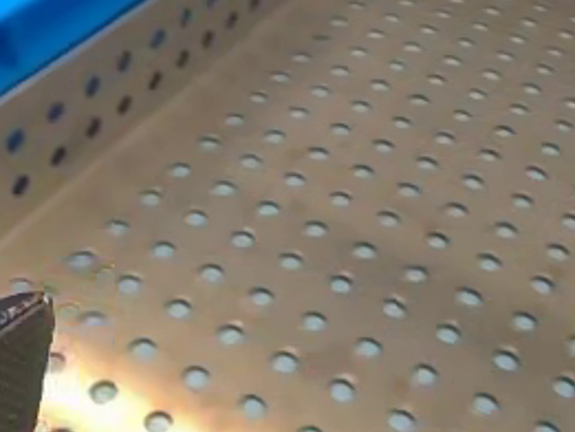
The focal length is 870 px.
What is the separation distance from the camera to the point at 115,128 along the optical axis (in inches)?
10.55

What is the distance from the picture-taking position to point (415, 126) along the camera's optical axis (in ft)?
0.980

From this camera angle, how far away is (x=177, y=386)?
0.210m

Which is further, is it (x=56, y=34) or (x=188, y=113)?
(x=188, y=113)

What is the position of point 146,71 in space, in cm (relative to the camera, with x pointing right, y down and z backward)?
(-4.5, -4.5, -27.1)

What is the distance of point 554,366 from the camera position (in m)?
0.229

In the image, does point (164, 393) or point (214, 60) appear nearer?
point (164, 393)

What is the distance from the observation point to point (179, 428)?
0.202m

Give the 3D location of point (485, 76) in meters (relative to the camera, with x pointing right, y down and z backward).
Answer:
(0.073, -0.052, -0.326)

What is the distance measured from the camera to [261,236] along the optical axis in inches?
9.89

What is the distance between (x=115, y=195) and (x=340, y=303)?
0.074 metres

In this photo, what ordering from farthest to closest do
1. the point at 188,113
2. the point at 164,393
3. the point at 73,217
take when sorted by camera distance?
the point at 188,113, the point at 73,217, the point at 164,393

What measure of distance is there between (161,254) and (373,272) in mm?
60

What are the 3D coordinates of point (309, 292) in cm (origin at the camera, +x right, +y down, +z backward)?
(0.6, 2.1, -23.8)

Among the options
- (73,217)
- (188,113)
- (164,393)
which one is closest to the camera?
(164,393)

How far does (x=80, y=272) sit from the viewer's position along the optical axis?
23.3 centimetres

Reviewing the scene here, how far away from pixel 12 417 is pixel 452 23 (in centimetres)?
29.8

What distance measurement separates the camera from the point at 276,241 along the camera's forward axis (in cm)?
25.1

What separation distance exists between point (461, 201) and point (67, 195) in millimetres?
120

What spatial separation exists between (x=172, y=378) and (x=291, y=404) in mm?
30

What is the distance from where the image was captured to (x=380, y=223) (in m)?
0.261

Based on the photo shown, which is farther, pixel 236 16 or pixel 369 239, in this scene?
pixel 236 16
